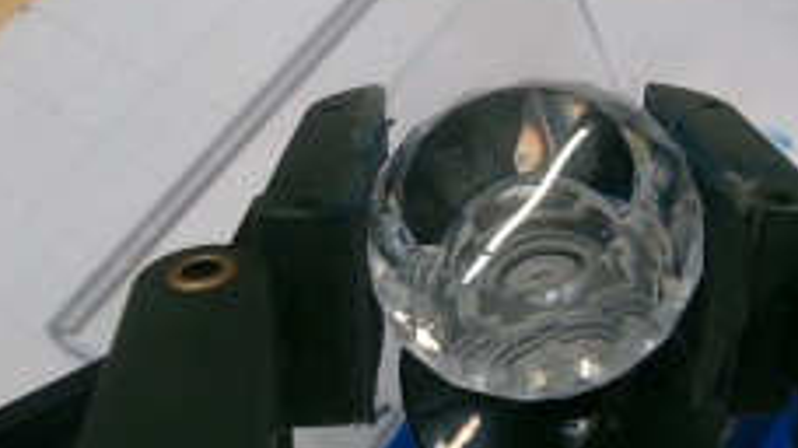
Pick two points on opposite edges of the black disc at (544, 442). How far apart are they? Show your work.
Physical size ≈ 4.0 cm
Edges: (420, 447), (725, 435)
Apparent size = √((725 - 420)² + (447 - 435)²) = 305 px
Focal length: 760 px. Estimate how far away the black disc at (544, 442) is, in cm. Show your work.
Depth = focal length × physical size / apparent size = 760 × 4.0 / 305 = 10.0 cm
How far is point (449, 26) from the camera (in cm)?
26.5
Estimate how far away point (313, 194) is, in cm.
8.1
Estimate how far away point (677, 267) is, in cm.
8.4
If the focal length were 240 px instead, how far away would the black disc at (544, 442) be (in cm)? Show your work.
Depth = focal length × physical size / apparent size = 240 × 4.0 / 305 = 3.1 cm
